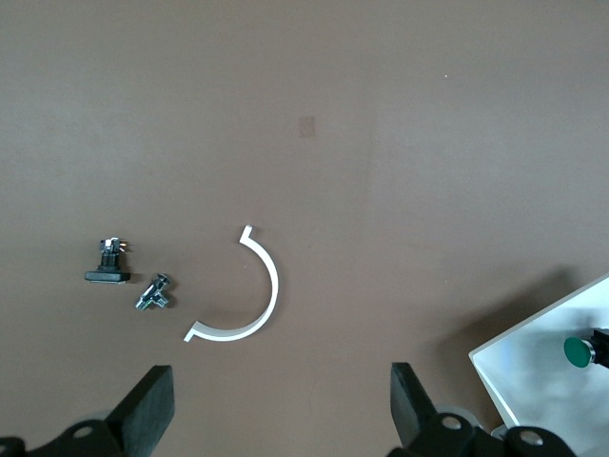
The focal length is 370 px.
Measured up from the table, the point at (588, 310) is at 76 mm.
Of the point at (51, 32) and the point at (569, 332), the point at (569, 332) is higher.
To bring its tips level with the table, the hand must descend 393 mm.
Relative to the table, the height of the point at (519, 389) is 61 mm.
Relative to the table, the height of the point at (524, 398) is 59 mm.
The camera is 549 mm above the table.
